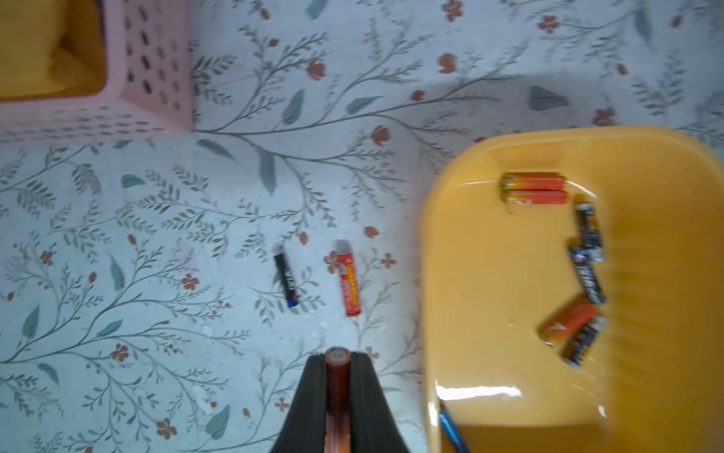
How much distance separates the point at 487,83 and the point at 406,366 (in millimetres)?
223

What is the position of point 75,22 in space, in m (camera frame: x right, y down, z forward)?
(-0.166, -0.117, 0.155)

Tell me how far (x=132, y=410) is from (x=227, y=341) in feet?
0.361

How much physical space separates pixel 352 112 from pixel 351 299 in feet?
0.467

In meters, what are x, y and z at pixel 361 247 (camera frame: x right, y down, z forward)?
(0.014, 0.018, 0.212)

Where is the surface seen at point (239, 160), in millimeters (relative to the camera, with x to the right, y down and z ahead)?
(-91, -51, 219)

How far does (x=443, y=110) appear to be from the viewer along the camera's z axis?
20.3 cm

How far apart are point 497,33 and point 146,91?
0.256 metres

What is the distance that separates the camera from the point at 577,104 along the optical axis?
0.633ft

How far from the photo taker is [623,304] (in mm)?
187

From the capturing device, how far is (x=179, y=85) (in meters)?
0.201

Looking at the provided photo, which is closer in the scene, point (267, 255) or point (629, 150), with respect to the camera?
point (629, 150)

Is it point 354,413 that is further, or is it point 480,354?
point 480,354

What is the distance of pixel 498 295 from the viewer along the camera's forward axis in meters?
0.197

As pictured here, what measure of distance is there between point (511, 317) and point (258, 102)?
0.859ft

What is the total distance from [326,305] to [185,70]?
21.7 centimetres

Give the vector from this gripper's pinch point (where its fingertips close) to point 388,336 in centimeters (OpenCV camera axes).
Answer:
(3.6, 3.7, 11.6)

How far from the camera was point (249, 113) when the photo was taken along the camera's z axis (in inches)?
8.53

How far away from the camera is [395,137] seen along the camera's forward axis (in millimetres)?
208

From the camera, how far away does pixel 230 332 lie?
0.222m

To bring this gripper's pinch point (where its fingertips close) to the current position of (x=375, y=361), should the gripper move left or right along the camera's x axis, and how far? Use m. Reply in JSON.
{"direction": "right", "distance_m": 0.025}

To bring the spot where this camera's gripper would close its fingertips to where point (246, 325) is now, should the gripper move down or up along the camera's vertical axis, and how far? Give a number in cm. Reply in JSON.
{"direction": "down", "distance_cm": 3.2}

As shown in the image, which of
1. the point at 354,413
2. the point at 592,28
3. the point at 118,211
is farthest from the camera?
the point at 118,211

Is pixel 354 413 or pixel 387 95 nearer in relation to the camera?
pixel 354 413

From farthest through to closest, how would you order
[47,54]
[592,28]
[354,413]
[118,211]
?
[118,211], [592,28], [47,54], [354,413]

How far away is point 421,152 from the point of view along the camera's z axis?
8.12 inches

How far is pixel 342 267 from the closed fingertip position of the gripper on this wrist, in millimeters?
108
